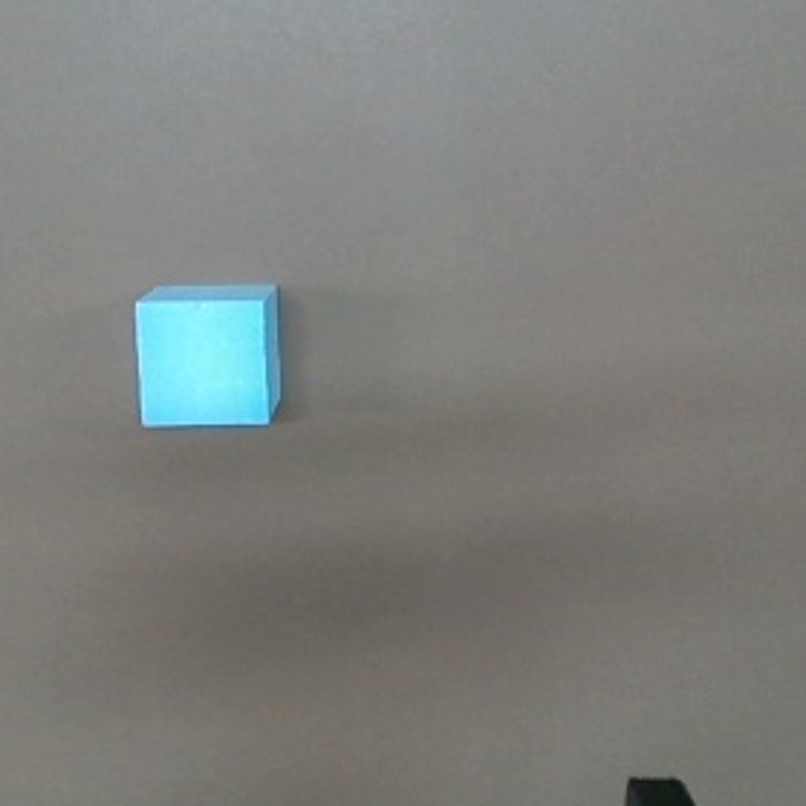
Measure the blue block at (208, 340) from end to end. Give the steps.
True span ~ 6.7 cm
Endpoints: (208, 287), (208, 426)
Span in pixels = 426 - 287 = 139 px
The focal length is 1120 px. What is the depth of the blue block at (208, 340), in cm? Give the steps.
Depth = focal length * true span / span in pixels = 1120 * 6.7 / 139 = 54.0 cm
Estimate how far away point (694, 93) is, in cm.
54.7
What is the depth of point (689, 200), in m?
0.559
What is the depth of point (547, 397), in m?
0.583
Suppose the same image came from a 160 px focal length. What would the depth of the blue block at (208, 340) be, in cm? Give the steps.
Depth = focal length * true span / span in pixels = 160 * 6.7 / 139 = 7.7 cm
